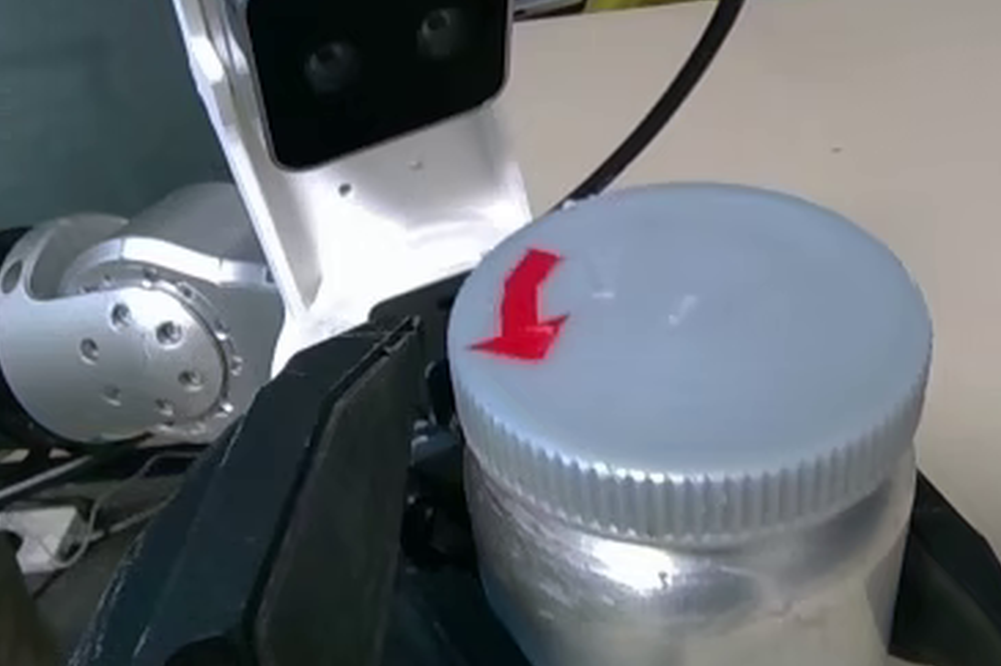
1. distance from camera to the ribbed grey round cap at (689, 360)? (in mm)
118
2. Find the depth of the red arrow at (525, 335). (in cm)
12.3
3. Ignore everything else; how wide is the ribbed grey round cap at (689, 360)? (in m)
0.052
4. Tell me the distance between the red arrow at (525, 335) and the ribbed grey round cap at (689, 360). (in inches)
0.8
